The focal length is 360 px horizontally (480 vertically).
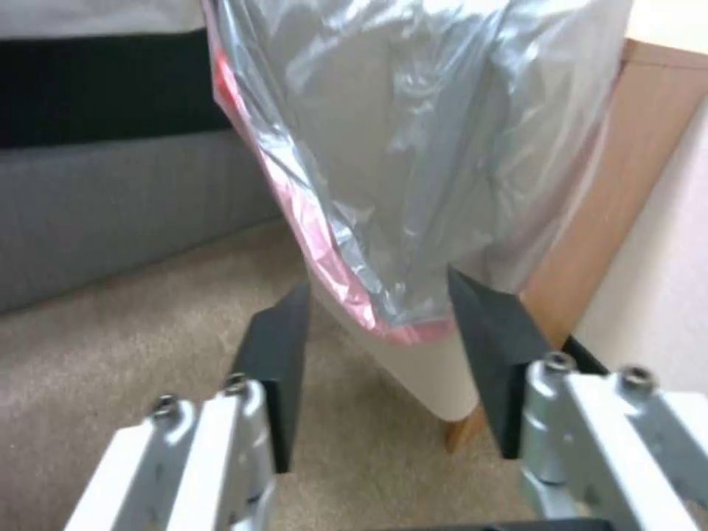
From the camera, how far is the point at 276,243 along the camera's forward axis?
30.76 inches

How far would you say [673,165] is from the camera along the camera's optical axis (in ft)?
1.78

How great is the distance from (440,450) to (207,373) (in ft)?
1.22

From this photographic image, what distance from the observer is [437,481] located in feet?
1.73

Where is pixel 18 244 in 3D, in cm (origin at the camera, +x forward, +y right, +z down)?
(51.5, -48.5, -2.5)

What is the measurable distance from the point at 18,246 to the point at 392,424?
590 millimetres

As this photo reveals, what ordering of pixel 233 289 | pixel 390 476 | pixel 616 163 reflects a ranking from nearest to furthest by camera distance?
pixel 616 163 < pixel 390 476 < pixel 233 289

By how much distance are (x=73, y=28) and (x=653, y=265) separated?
86.7cm

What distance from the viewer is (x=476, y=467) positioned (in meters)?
0.55

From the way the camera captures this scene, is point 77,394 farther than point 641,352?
No

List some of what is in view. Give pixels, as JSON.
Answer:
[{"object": "trash can", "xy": [412, 370]}]

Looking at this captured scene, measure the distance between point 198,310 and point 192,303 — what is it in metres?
0.02

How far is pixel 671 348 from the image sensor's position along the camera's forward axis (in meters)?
0.58

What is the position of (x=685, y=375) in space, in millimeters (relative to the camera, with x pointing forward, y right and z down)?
(575, 538, 131)

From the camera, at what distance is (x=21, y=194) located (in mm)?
492

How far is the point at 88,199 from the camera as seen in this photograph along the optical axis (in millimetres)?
545

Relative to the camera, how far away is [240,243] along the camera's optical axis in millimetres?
755

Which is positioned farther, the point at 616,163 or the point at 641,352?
the point at 641,352
